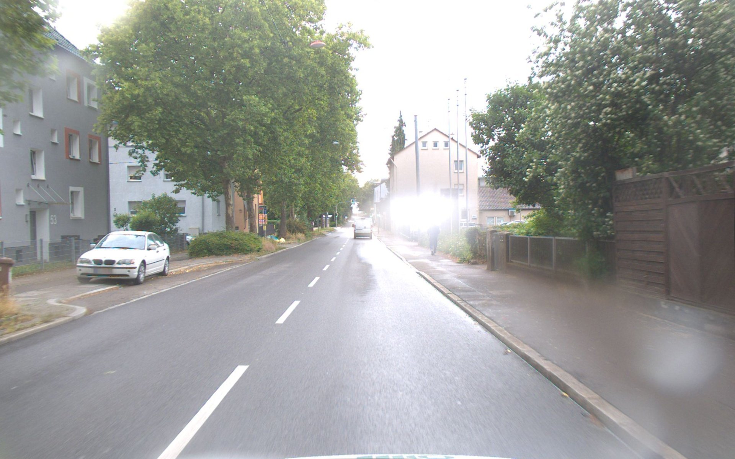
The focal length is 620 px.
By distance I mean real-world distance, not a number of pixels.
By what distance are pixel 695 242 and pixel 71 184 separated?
97.5ft

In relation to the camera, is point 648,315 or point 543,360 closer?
point 543,360

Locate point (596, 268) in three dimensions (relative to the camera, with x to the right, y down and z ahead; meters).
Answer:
(4.12, 0.75, 11.44)

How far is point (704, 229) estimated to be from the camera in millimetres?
8101

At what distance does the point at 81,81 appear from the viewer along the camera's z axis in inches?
1265

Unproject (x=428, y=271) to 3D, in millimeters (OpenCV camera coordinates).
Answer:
(1803, 1421, 20305)

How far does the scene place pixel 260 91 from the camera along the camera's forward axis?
94.5 feet

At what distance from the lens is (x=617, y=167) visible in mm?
10973

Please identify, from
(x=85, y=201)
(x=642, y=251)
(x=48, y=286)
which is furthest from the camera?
(x=85, y=201)

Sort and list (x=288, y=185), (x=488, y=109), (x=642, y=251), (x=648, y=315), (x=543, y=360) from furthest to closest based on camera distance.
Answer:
(x=288, y=185)
(x=488, y=109)
(x=642, y=251)
(x=648, y=315)
(x=543, y=360)

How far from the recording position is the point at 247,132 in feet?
90.1

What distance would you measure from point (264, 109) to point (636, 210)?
62.7 feet

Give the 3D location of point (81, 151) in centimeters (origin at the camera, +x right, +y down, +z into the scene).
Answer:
(-1511, -368, 3195)

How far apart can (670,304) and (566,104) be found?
3.74m

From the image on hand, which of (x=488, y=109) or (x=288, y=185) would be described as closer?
(x=488, y=109)

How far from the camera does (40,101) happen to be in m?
28.2

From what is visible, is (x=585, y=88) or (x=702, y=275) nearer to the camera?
(x=702, y=275)

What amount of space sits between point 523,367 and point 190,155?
2880 cm

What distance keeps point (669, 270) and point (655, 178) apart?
4.59 ft

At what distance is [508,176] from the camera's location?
1692cm

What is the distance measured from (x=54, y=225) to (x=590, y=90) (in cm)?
2657

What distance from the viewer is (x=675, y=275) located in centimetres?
895

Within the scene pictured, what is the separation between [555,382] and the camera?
620 cm
